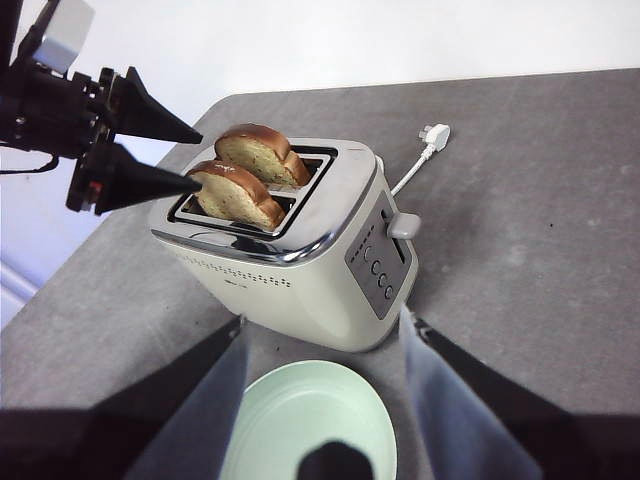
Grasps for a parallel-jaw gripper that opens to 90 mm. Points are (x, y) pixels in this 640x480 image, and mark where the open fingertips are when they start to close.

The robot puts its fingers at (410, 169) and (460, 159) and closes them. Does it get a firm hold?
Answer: No

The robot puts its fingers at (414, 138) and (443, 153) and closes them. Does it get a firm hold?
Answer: Yes

